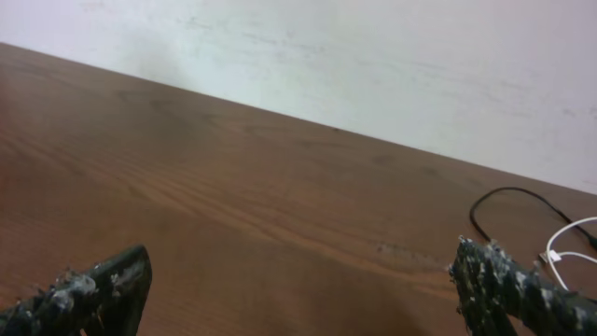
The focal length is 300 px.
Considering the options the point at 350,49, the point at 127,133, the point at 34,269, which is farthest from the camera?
the point at 350,49

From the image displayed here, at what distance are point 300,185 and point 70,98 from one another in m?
0.475

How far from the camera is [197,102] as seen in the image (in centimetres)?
63.6

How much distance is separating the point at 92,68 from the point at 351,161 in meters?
0.652

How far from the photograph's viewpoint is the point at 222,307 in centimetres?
26.3

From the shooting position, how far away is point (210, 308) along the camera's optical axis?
26.0cm

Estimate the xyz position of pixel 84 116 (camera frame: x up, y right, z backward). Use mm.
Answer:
(87, -363, -516)

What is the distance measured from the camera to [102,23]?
2.188ft

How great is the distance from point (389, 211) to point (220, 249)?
0.756 ft

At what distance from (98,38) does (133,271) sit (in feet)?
2.612

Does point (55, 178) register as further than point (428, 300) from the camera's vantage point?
Yes

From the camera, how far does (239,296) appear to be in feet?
0.897

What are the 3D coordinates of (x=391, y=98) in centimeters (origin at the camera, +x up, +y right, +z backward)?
(12.9, 18.0, -57.1)

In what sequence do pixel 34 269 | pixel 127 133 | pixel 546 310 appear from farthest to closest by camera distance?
pixel 127 133, pixel 34 269, pixel 546 310

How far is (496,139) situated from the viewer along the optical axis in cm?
55.3

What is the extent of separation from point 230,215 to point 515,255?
35.8 centimetres

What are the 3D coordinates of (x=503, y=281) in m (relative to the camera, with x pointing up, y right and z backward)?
(-0.028, 0.051, -0.073)

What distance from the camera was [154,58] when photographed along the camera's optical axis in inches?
26.45

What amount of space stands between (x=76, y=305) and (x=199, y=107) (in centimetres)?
58.8

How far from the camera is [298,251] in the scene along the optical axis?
329mm

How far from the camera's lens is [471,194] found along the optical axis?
487 mm
